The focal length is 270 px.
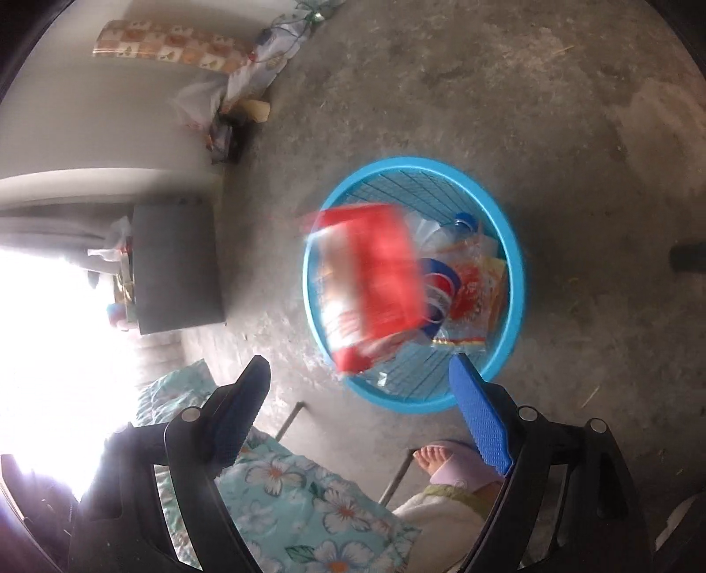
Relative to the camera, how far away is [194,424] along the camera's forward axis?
0.063 metres

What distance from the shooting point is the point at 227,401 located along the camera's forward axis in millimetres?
78

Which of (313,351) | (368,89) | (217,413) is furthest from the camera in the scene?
(313,351)

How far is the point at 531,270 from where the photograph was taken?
37.1 cm

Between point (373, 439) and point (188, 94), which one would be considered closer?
point (373, 439)

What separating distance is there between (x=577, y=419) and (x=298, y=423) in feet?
2.787

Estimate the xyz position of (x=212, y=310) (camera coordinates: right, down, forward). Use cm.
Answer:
(-67.0, 9.2, 109.8)

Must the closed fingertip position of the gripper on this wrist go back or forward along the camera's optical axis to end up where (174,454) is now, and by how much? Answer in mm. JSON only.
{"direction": "back", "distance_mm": 80}

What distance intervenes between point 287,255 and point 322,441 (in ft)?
1.987

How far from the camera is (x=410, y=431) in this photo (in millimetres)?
560

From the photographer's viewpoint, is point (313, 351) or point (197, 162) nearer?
point (313, 351)

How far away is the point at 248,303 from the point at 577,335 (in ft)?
3.318

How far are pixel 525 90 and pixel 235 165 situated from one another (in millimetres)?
1075

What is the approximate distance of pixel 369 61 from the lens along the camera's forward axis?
1.649ft

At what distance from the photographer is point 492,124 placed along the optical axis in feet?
1.214

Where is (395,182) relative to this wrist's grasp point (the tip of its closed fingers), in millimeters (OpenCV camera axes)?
(45, -183, 219)

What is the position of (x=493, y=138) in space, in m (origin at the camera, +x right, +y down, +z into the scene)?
(0.227, -0.261, 0.373)

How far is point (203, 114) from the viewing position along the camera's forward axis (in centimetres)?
86.7

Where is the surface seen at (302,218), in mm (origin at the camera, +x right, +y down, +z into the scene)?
(-160, -196, 713)

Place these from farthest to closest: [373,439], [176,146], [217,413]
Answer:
[176,146], [373,439], [217,413]

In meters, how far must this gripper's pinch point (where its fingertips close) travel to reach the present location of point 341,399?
0.628

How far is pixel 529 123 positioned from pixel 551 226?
18.1cm

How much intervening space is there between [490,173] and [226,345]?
4.240ft

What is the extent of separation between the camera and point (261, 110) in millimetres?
795

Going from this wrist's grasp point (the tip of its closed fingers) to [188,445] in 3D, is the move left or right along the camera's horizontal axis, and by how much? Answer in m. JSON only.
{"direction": "left", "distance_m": 0.048}

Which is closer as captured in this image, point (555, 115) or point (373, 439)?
point (555, 115)

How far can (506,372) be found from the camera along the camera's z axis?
412 millimetres
